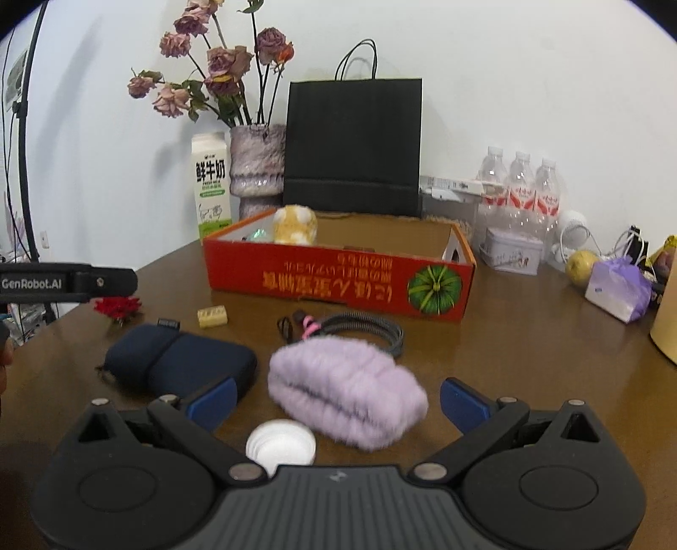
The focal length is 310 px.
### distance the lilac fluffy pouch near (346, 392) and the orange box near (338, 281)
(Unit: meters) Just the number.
0.185

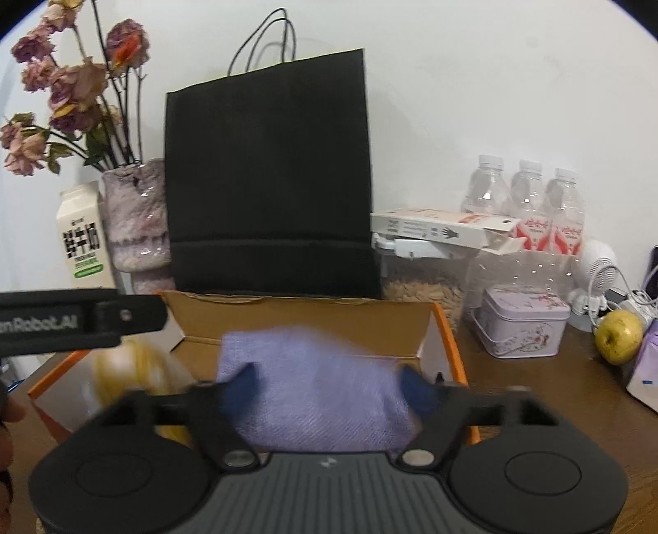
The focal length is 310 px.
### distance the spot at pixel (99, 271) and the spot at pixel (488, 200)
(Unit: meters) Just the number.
0.538

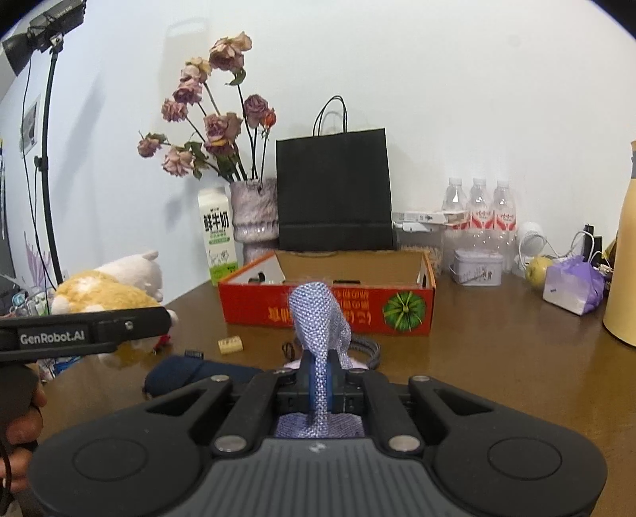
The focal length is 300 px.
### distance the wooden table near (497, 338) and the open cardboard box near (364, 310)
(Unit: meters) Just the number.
0.195

